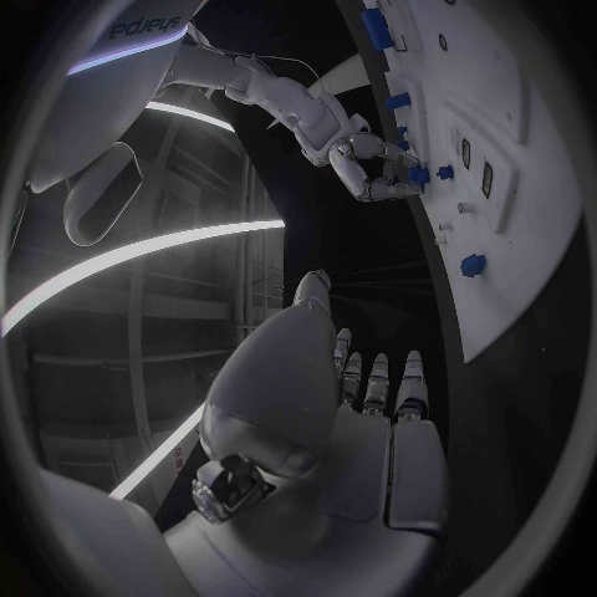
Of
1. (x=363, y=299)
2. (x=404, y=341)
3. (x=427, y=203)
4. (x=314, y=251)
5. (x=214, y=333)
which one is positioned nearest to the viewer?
(x=427, y=203)

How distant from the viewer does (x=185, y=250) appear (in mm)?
1917

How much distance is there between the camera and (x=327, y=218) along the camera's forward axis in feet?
4.447

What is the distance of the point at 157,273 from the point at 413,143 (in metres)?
2.421

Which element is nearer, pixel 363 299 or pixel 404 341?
pixel 404 341

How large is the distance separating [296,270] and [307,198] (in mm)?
523

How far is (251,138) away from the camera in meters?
1.152

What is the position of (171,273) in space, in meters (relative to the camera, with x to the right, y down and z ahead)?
(-1.653, -0.261, 1.774)

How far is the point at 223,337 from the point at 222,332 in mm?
62

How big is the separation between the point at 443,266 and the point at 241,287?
206.5cm

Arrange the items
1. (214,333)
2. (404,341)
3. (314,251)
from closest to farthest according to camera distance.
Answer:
(404,341) < (314,251) < (214,333)

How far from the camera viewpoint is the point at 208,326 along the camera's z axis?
2.176m

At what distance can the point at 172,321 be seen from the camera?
182.4 cm

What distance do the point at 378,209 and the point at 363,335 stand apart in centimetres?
72.7

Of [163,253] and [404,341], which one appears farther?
[163,253]

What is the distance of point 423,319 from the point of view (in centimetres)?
75.5

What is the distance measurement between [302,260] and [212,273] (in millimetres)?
1452

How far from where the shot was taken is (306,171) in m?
1.230

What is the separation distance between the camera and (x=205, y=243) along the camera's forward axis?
211.2 cm

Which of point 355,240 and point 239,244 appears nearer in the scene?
point 355,240

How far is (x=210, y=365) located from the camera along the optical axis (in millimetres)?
2194

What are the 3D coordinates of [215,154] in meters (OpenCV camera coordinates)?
(-1.376, -1.850, 2.158)

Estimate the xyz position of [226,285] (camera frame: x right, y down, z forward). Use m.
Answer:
(-1.084, -0.155, 2.330)
